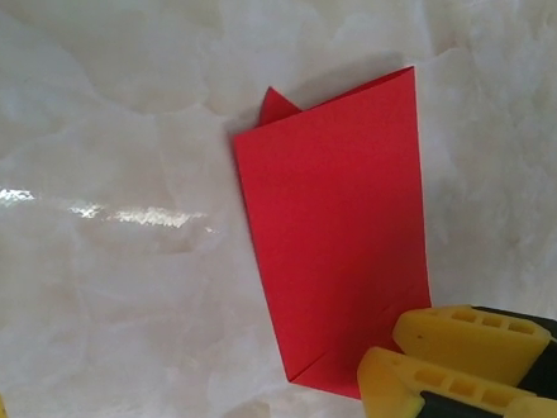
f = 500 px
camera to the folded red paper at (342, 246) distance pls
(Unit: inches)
approximately 7.9 in
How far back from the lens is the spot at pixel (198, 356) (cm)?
approximately 16.1 cm
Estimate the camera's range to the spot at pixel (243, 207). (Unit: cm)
approximately 16.5 cm
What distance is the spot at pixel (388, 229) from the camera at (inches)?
approximately 8.6 in
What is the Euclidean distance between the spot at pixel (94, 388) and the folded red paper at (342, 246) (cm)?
approximately 10.6 cm
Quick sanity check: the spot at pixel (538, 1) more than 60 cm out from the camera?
no
